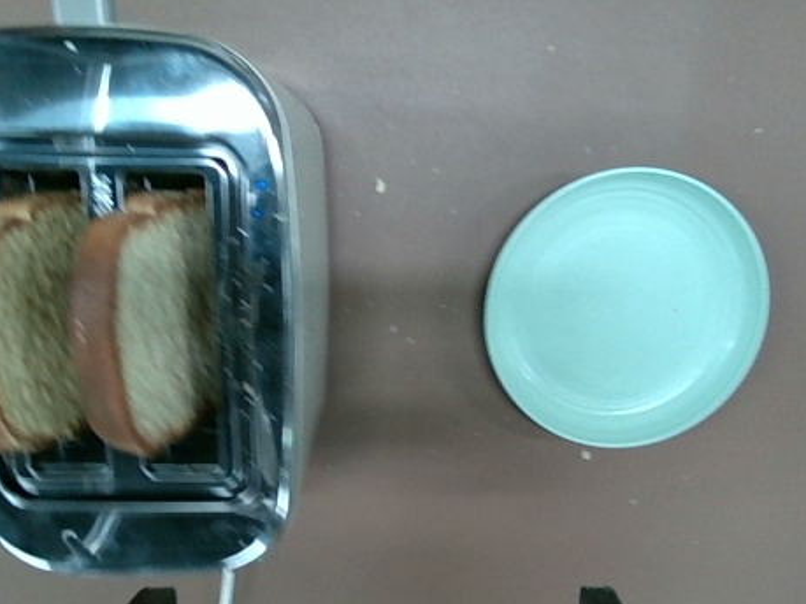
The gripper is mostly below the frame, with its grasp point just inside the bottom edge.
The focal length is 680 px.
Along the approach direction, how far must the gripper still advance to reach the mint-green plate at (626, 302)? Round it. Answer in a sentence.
The mint-green plate at (626, 302) lies ahead of the gripper tips, along the gripper axis, by 33 centimeters.
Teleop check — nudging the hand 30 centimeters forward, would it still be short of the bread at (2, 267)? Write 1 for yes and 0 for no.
0
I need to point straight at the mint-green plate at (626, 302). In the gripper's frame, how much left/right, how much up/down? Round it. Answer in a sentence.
In the gripper's own frame, pointing the fingers straight at the mint-green plate at (626, 302) calls for a shift of 15 centimeters to the right and 6 centimeters up.
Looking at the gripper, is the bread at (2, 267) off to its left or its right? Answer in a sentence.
For alignment with the bread at (2, 267), the direction of travel is left.
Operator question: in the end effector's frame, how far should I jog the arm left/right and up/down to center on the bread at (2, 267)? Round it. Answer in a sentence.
Aligning the claw with the bread at (2, 267) in the gripper frame takes 15 centimeters to the left and 8 centimeters up.
